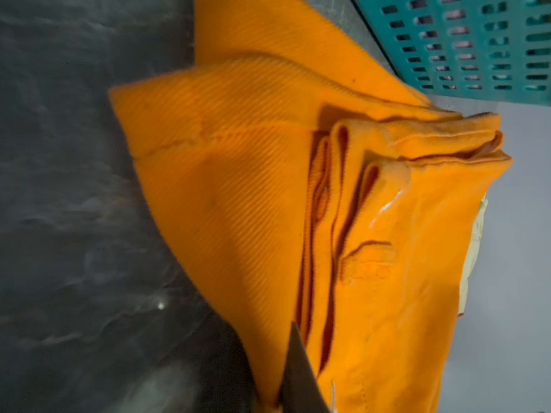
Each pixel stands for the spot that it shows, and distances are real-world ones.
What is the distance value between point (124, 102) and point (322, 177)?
0.07m

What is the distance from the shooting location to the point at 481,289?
1.778 feet

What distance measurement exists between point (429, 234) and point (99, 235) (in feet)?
0.78

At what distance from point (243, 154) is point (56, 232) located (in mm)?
54

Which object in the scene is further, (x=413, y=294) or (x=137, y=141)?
(x=413, y=294)

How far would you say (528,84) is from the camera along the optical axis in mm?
148

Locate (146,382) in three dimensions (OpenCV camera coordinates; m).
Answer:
(-0.048, 0.061, 0.082)

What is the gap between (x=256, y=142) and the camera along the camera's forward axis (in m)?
0.07

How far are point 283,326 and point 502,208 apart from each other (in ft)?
2.19

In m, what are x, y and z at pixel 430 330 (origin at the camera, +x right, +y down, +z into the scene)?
(0.141, 0.106, 0.225)

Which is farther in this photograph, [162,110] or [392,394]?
[392,394]

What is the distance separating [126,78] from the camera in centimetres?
6.3

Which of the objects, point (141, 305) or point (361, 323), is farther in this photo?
point (361, 323)

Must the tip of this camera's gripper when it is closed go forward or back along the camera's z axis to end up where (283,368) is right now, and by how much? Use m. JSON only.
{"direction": "back", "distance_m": 0.033}

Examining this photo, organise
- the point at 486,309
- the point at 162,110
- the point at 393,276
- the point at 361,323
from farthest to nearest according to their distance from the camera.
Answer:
the point at 486,309, the point at 393,276, the point at 361,323, the point at 162,110

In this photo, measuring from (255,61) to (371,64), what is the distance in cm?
8.9

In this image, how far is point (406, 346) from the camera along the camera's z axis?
210mm

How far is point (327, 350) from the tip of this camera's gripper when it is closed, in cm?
4.5

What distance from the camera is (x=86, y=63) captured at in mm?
57

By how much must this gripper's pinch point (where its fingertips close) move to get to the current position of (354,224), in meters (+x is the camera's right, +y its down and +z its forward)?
(0.045, -0.041, 0.019)

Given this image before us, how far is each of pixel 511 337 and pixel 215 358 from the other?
0.68 meters

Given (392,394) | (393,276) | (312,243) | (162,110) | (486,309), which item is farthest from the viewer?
(486,309)

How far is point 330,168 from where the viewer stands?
0.10 m

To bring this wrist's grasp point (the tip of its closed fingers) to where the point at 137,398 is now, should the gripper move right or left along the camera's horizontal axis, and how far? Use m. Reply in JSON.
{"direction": "left", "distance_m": 0.043}

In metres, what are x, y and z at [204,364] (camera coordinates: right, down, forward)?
(-0.031, 0.064, 0.099)

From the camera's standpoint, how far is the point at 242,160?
65 millimetres

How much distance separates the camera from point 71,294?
6.2 centimetres
